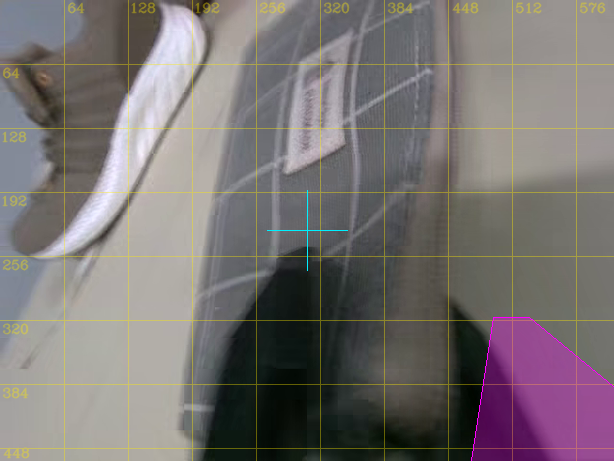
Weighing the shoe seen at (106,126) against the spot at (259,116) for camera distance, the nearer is the spot at (259,116).
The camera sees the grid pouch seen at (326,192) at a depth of 11 cm.
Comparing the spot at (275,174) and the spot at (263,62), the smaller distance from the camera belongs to the spot at (275,174).
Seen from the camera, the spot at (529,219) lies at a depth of 9 cm.
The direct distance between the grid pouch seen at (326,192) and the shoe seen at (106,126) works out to 27 cm.
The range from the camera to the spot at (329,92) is 13 cm.
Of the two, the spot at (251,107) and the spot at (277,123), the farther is the spot at (251,107).
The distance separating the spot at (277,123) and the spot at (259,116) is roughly 2 cm.
